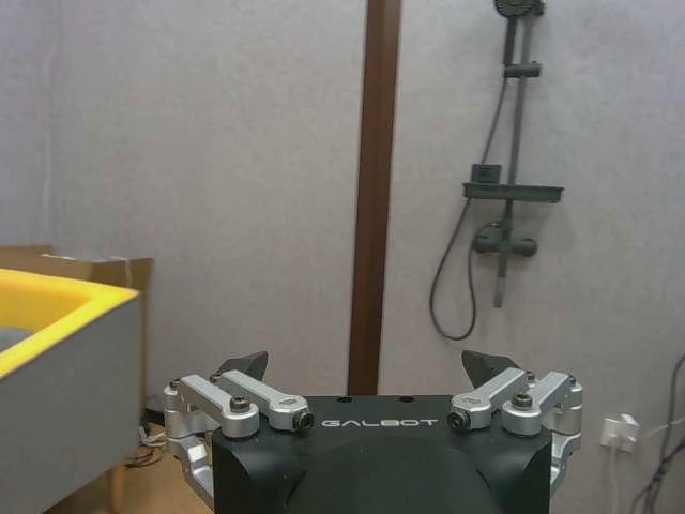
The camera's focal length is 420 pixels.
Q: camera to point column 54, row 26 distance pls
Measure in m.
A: Roughly 1.94 m.
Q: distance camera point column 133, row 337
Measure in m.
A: Roughly 1.30 m.
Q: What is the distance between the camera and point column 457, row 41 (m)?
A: Roughly 1.35 m.
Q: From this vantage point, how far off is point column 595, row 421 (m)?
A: Roughly 1.32 m.
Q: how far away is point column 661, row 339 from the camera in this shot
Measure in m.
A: Roughly 1.25 m.
